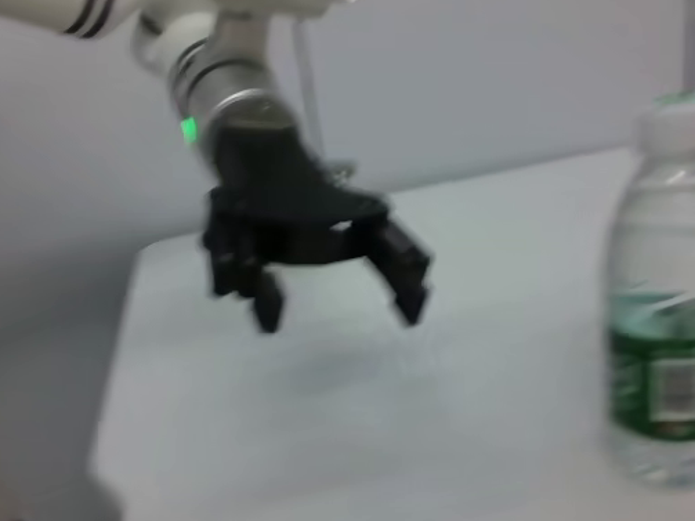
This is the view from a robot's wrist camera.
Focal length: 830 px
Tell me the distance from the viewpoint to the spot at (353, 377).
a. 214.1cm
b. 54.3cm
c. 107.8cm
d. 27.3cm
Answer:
b
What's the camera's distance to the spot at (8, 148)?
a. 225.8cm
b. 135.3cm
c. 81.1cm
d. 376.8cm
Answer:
c
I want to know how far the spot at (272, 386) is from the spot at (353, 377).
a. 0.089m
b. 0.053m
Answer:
b
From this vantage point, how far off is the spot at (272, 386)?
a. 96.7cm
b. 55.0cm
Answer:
b
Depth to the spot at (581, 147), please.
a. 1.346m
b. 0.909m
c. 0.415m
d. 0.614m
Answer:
b
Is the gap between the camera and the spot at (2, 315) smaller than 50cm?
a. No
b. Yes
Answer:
a
